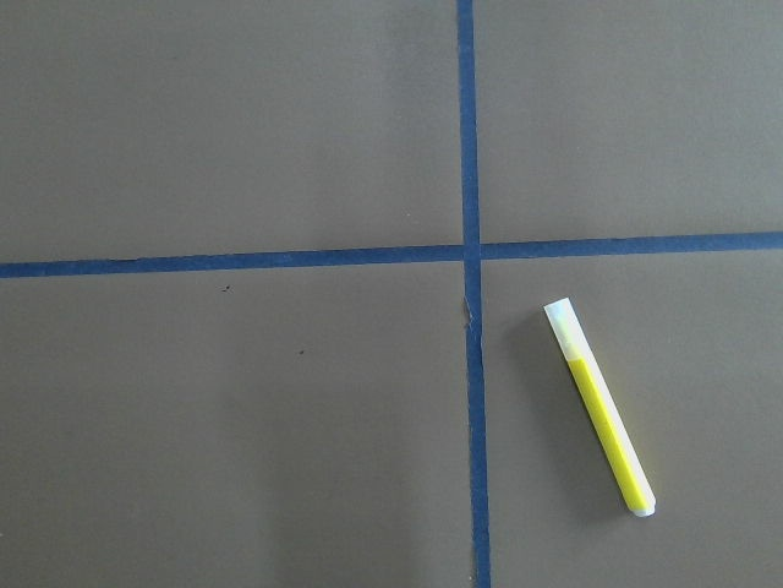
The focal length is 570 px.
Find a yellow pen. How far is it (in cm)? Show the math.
Pixel: (631, 480)
Opposite edges: (557, 302), (646, 515)
Apparent size = √((646 − 557)² + (515 − 302)²) = 231 px
True size ≈ 13.2 cm
Distance = focal length × true size ÷ apparent size = 570 × 13.2 ÷ 231 = 32.6 cm
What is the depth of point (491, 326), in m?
0.35
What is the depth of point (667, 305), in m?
0.34
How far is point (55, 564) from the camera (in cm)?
36.8
